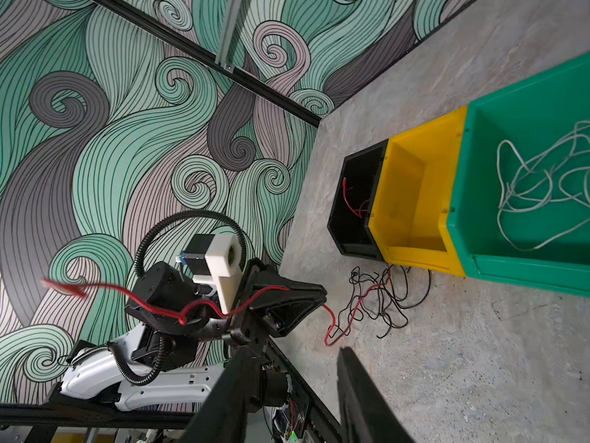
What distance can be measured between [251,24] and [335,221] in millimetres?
568

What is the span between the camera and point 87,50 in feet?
2.238

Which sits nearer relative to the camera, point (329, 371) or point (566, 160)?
point (566, 160)

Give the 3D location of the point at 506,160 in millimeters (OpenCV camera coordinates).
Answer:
(250, -67, 296)

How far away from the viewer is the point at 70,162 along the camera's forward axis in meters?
0.665

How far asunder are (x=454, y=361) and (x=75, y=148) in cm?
93.4

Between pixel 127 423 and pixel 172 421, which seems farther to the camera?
pixel 172 421

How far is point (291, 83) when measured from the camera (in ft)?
2.739

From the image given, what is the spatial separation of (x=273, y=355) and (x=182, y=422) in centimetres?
68.5

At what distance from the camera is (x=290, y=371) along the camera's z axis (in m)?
0.580

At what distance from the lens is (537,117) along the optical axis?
0.261 m

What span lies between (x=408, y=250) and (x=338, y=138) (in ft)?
1.556

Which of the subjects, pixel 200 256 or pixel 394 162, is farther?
pixel 394 162

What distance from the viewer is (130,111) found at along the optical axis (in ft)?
2.378

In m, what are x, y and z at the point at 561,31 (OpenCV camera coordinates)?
(0.319, -0.214, 0.298)

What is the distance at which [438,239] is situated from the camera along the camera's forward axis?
1.163 ft

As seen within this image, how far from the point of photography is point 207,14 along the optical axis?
2.210 feet
